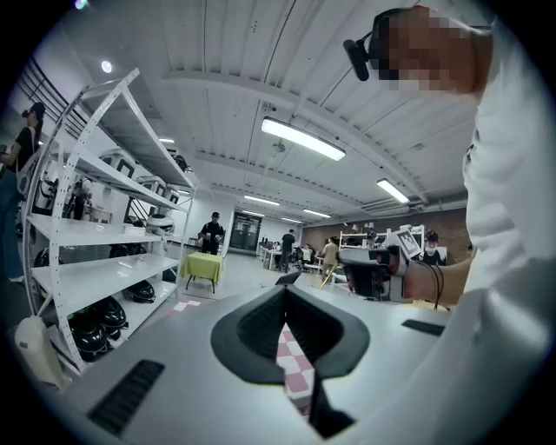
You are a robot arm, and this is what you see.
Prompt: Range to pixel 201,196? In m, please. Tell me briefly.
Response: About 4.79 m from the camera.

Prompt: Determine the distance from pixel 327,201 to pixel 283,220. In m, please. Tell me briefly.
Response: The distance is about 1.92 m.

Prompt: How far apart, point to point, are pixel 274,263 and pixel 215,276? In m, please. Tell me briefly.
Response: approx 3.16 m

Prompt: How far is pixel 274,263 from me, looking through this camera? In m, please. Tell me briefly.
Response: 5.12 m from the camera.

